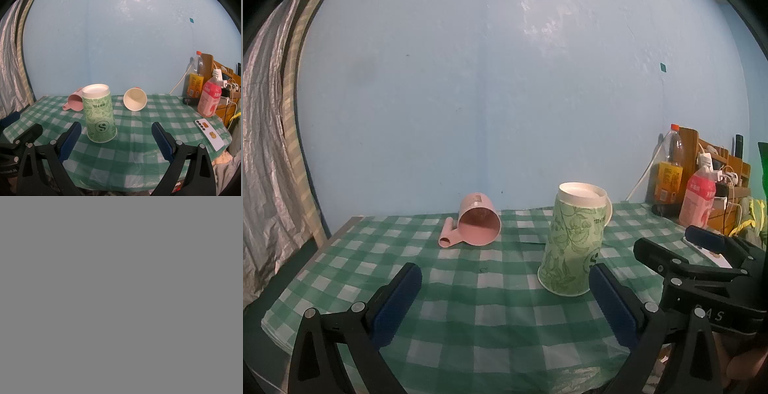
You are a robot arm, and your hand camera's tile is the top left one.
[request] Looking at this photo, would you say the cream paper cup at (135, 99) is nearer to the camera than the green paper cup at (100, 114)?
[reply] no
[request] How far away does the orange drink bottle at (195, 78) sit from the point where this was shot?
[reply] The depth is 33.3 centimeters.
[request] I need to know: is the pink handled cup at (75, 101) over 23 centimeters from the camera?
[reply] yes
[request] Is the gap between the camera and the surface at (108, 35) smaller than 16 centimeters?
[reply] no
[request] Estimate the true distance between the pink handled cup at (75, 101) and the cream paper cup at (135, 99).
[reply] Around 26.7 centimeters, point to point.
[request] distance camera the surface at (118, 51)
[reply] Looks like 38.7 centimeters.
